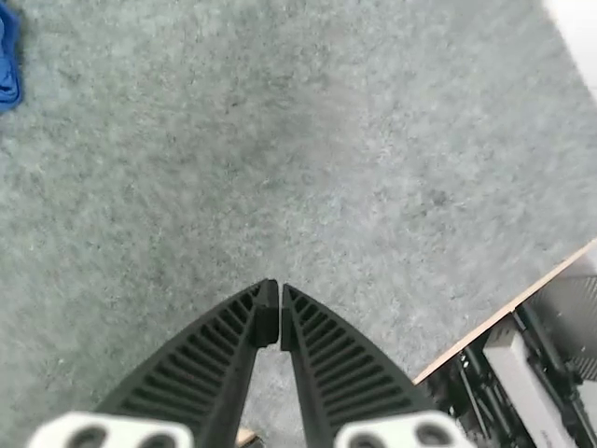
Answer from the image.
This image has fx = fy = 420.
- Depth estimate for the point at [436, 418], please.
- Estimated at 8 centimetres.
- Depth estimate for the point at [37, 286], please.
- Estimated at 25 centimetres.
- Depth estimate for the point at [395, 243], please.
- Estimated at 32 centimetres.
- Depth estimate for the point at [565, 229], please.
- Estimated at 36 centimetres.
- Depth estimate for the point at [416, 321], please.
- Estimated at 31 centimetres.
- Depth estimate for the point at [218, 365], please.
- Estimated at 10 centimetres.
